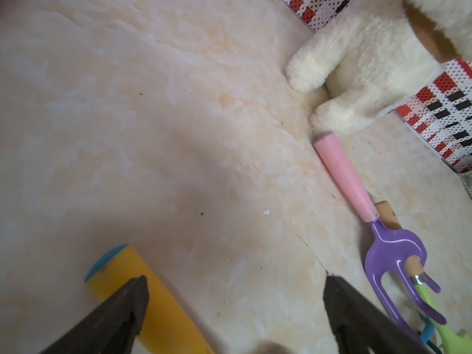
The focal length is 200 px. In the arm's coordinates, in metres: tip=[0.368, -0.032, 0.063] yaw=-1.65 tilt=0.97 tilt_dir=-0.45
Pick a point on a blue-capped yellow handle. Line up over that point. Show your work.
Blue-capped yellow handle: at (169, 315)
Spot straight below the gripper: (199, 281)
Gap right in the picture ≈ -0.022 m
Gap up in the picture ≈ -0.015 m
Picture right, in the arm's axes = (cos(yaw), sin(yaw)) = (cos(-1.65), sin(-1.65)) = (-0.079, -0.997)
Picture up, in the arm's axes = (-sin(yaw), cos(yaw)) = (0.997, -0.079)
Move = gap right × picture right + gap up × picture up = -0.022 × (-0.079, -0.997) + (-0.015) × (0.997, -0.079) = (-0.013, 0.023) m
Target = tip + move = (0.368, -0.032) + (-0.013, 0.023) = (0.355, -0.009) m
Length of the move = √((-0.013)² + 0.023²) = 0.026 m
Lined up already (within 0.02 m)? 0.026 ≥ 0.02, so no
